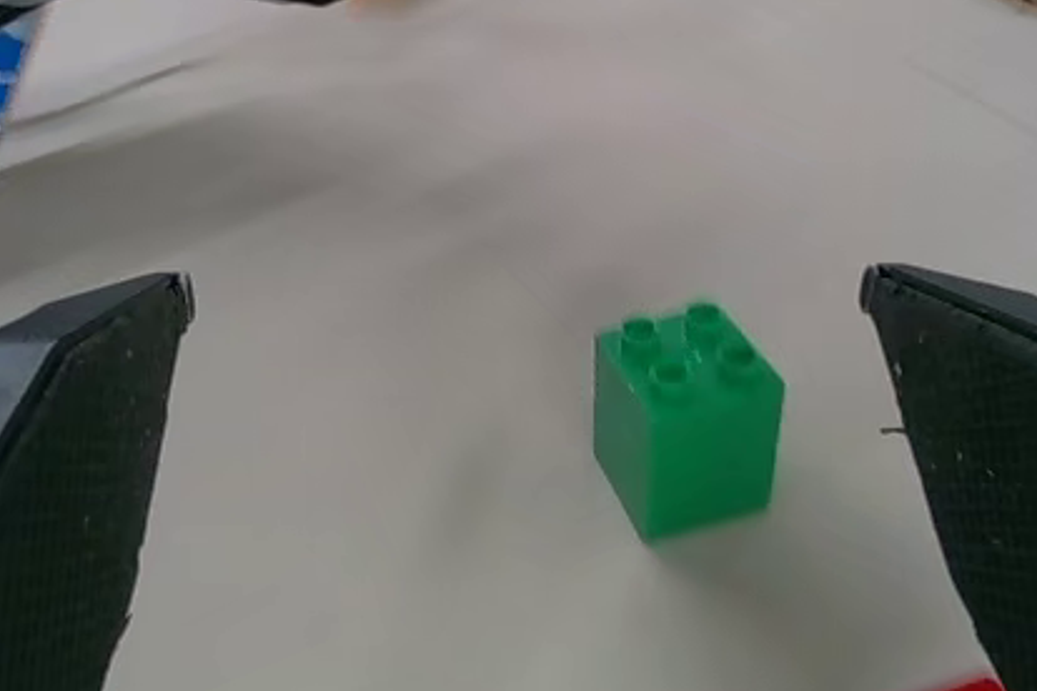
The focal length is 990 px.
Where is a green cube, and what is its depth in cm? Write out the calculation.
Position in the image: (687, 419)
Endpoints: (661, 317), (719, 524)
Apparent span = √((719 − 661)² + (524 − 317)²) = 215 px
Actual span ≈ 4.9 cm
Depth = focal length × actual span / apparent span = 990 × 4.9 / 215 = 22.6 cm
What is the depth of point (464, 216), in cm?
34.3
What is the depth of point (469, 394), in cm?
26.5
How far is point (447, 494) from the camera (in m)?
0.236
